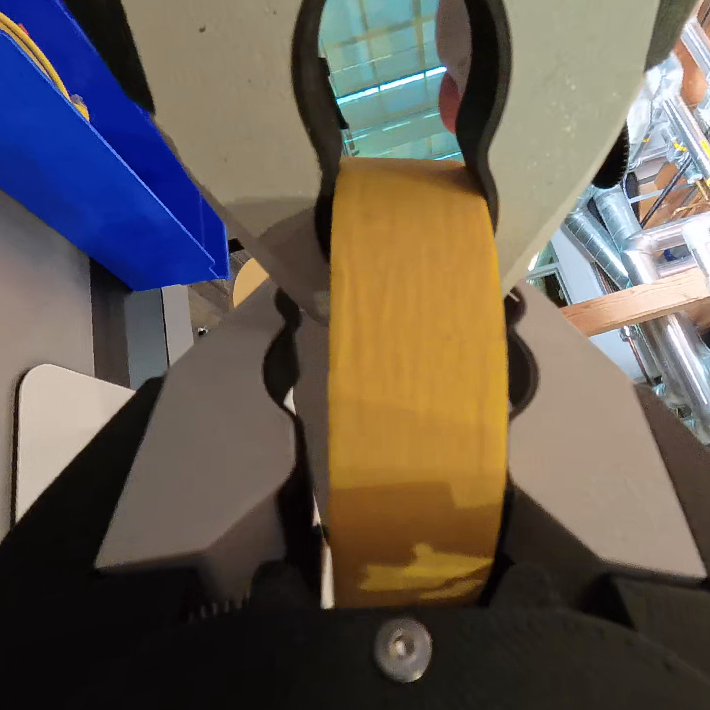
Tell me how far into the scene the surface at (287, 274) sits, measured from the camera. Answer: 0.091 m
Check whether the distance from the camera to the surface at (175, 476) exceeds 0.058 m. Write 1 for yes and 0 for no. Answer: 1
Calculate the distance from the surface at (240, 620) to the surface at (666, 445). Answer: 0.068 m
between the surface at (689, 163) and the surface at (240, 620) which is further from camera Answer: the surface at (689, 163)
